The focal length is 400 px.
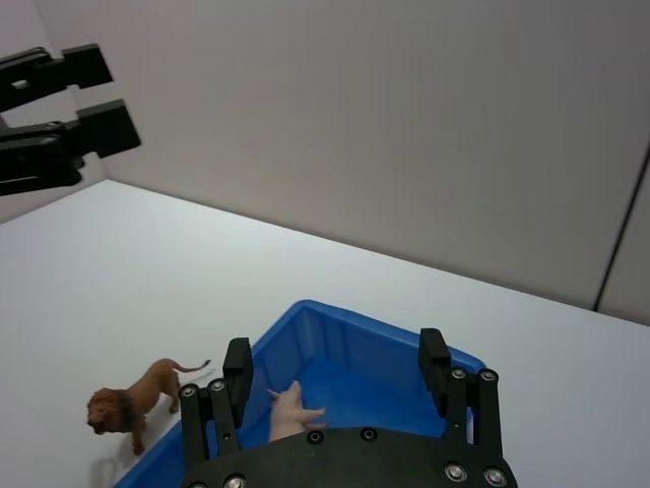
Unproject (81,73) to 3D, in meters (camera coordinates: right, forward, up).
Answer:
(-0.126, 0.208, 0.090)

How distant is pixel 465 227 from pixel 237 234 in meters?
0.345

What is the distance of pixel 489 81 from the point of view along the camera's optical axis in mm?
375

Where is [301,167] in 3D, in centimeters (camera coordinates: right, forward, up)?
(-3.0, 56.4, 10.9)

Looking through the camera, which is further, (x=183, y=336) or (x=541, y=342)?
(x=183, y=336)

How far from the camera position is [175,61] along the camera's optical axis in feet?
1.963

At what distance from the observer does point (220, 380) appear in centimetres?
15.0

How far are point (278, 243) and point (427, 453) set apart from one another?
0.505m

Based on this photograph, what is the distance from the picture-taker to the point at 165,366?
36.0cm

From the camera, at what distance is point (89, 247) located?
0.653 metres

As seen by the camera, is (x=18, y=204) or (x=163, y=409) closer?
(x=163, y=409)

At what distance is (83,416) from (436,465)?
1.332 feet

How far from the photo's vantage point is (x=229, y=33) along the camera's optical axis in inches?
20.37

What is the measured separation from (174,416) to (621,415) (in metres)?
0.389

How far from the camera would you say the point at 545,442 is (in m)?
0.315

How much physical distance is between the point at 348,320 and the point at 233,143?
0.382 m

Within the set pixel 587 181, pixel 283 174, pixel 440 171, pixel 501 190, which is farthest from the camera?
pixel 283 174

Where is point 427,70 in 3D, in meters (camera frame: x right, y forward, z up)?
(0.105, 0.402, 0.176)

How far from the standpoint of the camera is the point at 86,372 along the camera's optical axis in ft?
1.438

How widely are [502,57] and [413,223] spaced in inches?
8.20

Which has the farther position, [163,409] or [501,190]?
[501,190]

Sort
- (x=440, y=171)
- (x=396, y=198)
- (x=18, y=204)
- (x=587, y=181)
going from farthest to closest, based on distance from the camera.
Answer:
(x=18, y=204) > (x=396, y=198) > (x=440, y=171) > (x=587, y=181)

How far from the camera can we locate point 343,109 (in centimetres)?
48.0
